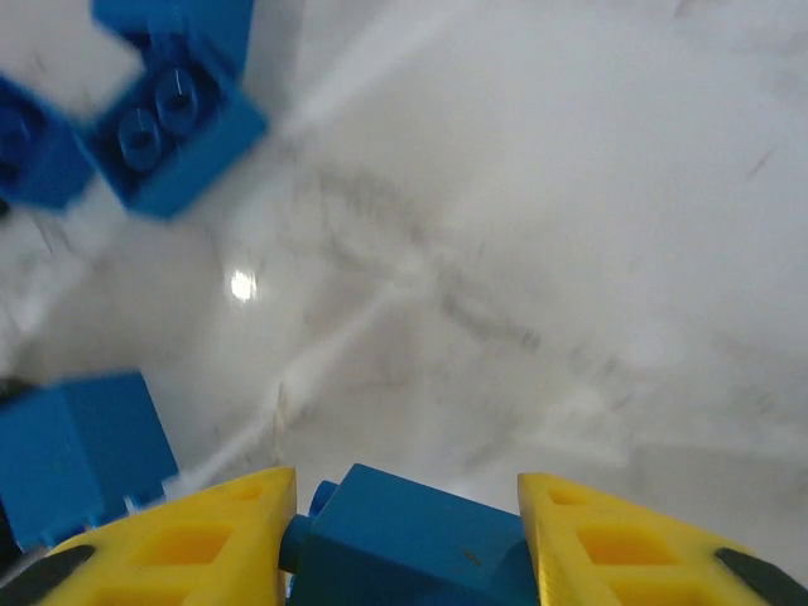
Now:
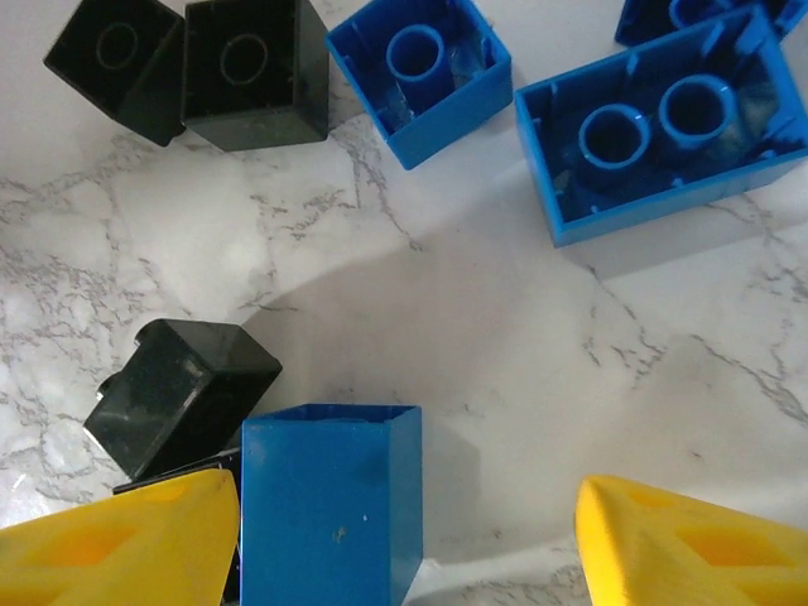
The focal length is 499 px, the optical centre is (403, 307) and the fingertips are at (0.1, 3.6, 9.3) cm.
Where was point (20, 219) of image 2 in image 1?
out of view
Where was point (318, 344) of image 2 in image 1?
[62, 357]
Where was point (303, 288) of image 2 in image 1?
[38, 325]
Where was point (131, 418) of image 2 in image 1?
out of view
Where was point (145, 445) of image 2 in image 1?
out of view
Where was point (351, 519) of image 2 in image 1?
[60, 450]
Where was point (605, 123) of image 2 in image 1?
[129, 132]
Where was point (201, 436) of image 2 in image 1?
out of view
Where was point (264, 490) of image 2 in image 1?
[4, 460]
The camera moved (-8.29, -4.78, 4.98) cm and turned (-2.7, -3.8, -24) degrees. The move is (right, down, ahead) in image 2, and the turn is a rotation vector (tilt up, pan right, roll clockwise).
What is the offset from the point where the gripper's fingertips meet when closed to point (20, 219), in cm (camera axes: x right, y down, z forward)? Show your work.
In image 1: out of view, so can't triangulate
Depth ≈ 16.1 cm
Right of the camera ≈ -12.5 cm
Down from the camera ≈ -2.9 cm
Offset = (right, down, depth) − fingertips = (-12.5, -2.9, 16.1) − (0.1, 3.6, 9.3) = (-12.6, -6.5, 6.8) cm
Between the fingers? no
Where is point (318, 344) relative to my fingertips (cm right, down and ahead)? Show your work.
In image 1: (62, 357)
Lens distortion: small
With the camera's turn undone = (62, 357) rotated by (2.7, 3.8, 24) degrees = (120, 202)
Shift in x = 120 − 318 = -198 px
Pixels from centre = 120 − 403 = -283 px
Depth = (focal length × move right − pixels from centre × move ahead) / shift = (499 × (-8.29) − (-283) × 4.98) / (-198) = (-4136.71 − (-1409.34)) / (-198) = -2727.37 / (-198) = 13.8 cm
Right of the camera = (x − centre x) × depth / focal length = (318 − 403) × 13.8 / 499 = -2.4 cm
Down from the camera = (y − centre y) × depth / focal length = (344 − 307) × 13.8 / 499 = 1.0 cm
Offset = (right, down, depth) − fingertips = (-2.4, 1.0, 13.8) − (0.1, 3.6, 9.3) = (-2.5, -2.6, 4.5) cm
Between the fingers? no
